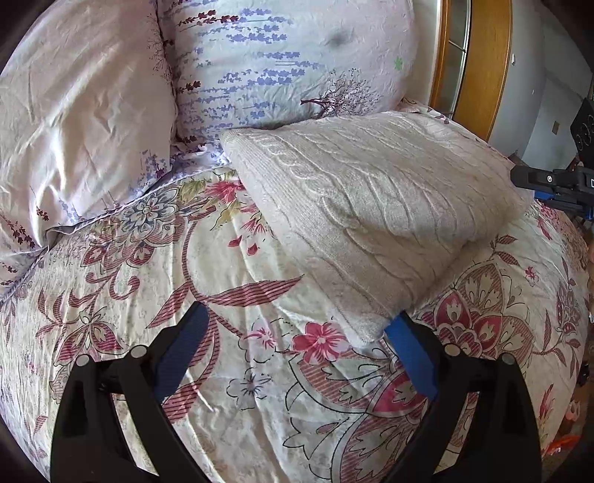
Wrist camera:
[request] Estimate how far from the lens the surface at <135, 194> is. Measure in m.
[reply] approx. 0.199 m
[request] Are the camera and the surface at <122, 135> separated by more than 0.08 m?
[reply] yes
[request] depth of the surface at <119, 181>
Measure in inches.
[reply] approx. 6.7 in
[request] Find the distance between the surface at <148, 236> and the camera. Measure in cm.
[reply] approx. 17.4 cm
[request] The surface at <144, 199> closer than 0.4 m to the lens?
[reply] yes
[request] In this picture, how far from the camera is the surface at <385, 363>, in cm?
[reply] approx. 10.6 cm
